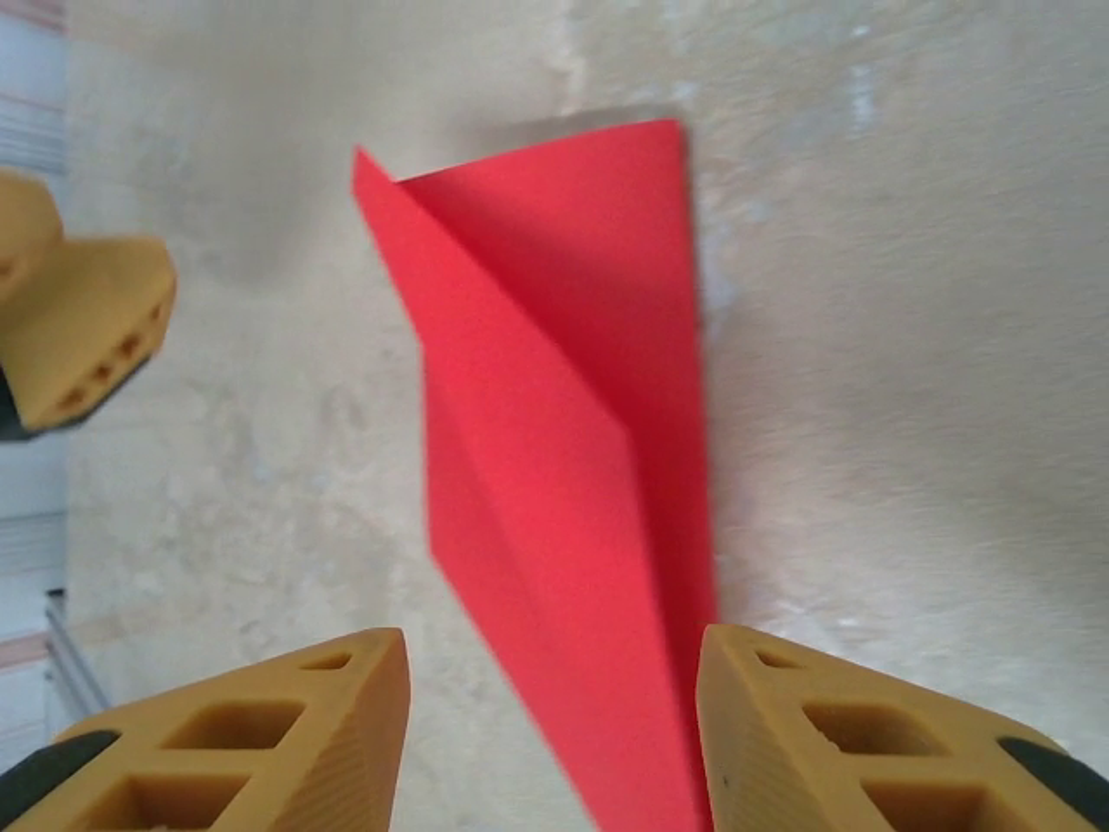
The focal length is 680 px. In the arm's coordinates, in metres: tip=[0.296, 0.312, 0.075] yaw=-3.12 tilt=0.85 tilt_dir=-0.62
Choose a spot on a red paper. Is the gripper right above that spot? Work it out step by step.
Red paper: pixel (541, 260)
Where the gripper would land: (758, 579)
Error right in the image ≈ -0.049 m
Error up in the image ≈ 0.070 m
Image right, in the arm's axes = (cos(yaw), sin(yaw)) = (cos(-3.12), sin(-3.12)) = (-1.000, -0.022)
Image up, in the arm's axes = (-sin(yaw), cos(yaw)) = (0.022, -1.000)
Move = error right * image right + error up * image up = -0.049 * (-1.000, -0.022) + 0.070 * (0.022, -1.000) = (0.051, -0.069) m
New position = tip + move = (0.296, 0.312) + (0.051, -0.069) = (0.347, 0.243) m
Length of the move = sqrt(0.051^2 + (-0.069)^2) = 0.086 m
Lined up (within 0.02 m)? 0.086 >= 0.02, so no
